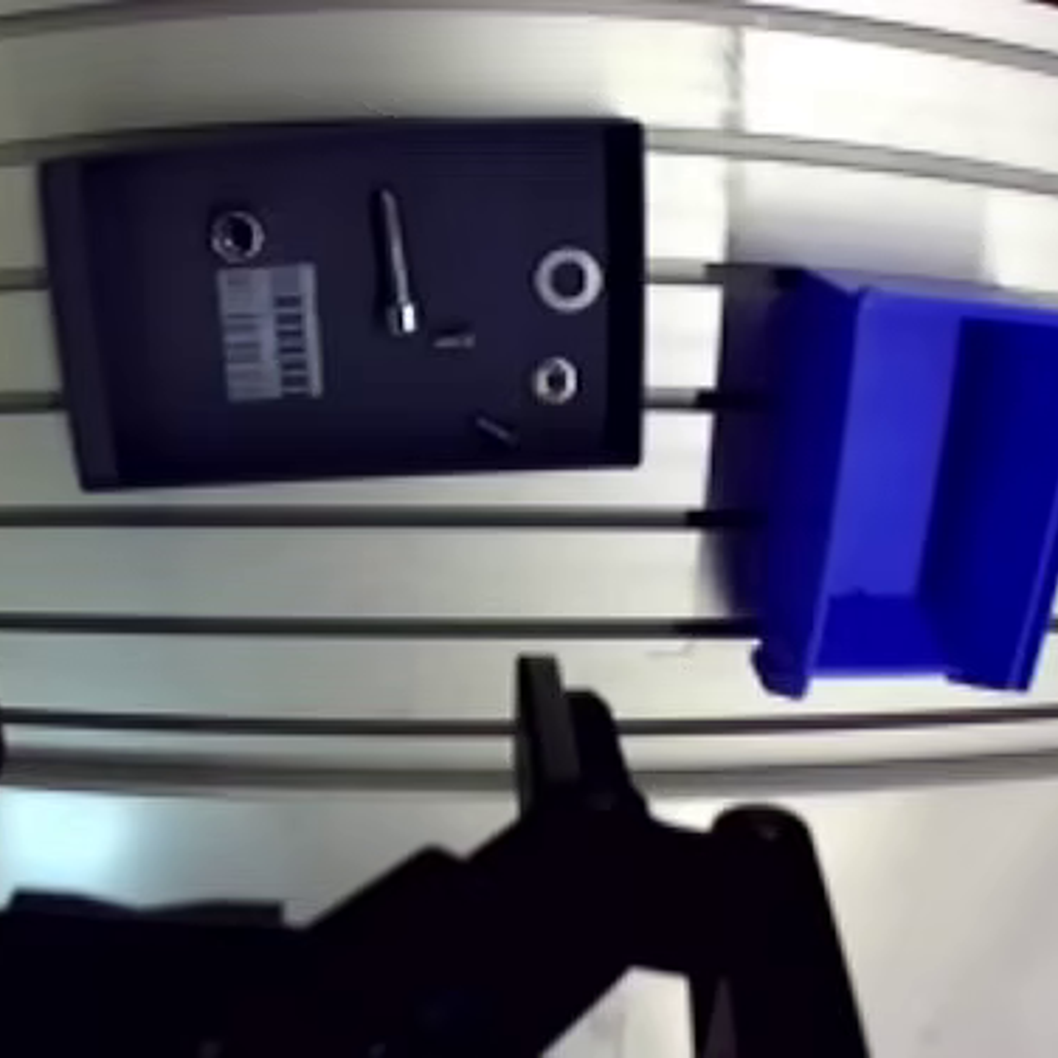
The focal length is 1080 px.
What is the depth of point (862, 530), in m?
0.43
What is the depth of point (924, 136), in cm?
36.0
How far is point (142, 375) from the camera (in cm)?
39.7
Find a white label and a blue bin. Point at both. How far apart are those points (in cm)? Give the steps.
White label: pixel (265, 296), depth ≈ 38.4 cm
Blue bin: pixel (935, 392), depth ≈ 40.3 cm
Offset in the image plane ≈ 26.7 cm
Depth offset = 40.3 - 38.4 = 1.9 cm
Straight-line distance = √(offset in the image plane² + depth offset²) = √(26.7² + 1.9²) = 26.8 cm
